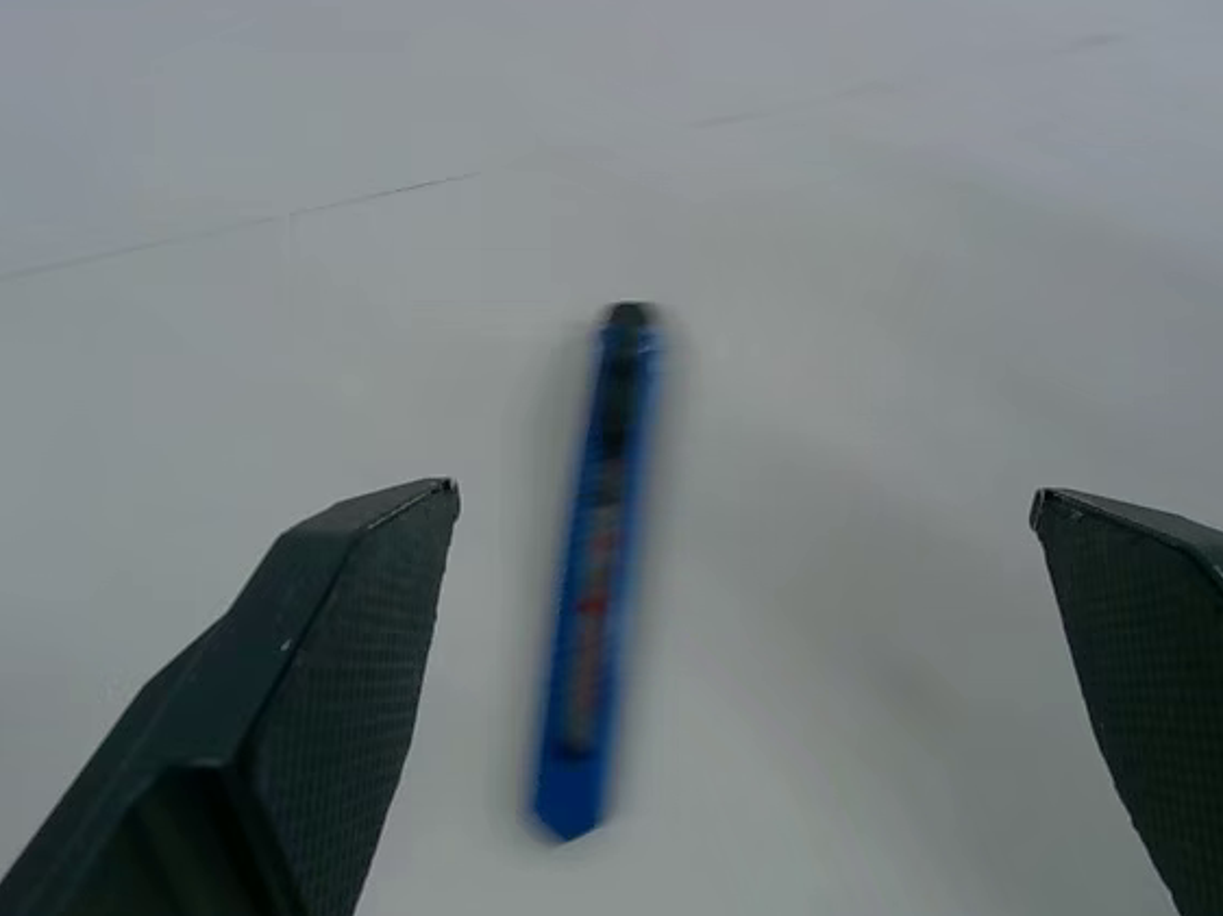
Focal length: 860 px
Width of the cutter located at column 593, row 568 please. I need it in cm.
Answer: 1.6 cm
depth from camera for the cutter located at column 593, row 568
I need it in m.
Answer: 0.186 m
